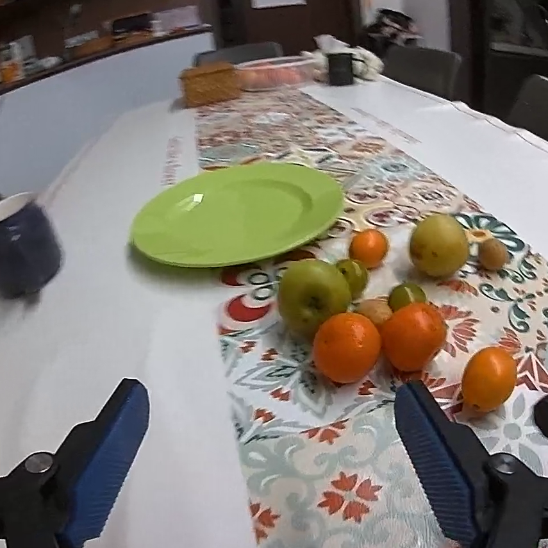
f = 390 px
Measure the width of the fruit near [347, 348] from the image.
Options: 1.5 inches | 0.8 inches
Answer: 1.5 inches
Which object has the greater depth, the fruit near [347, 348] or the dark blue mug near [18, 242]?
Options: the fruit | the dark blue mug
Answer: the dark blue mug
depth of the plate near [236, 215]
Options: 16.2 inches | 11.5 inches
Answer: 16.2 inches
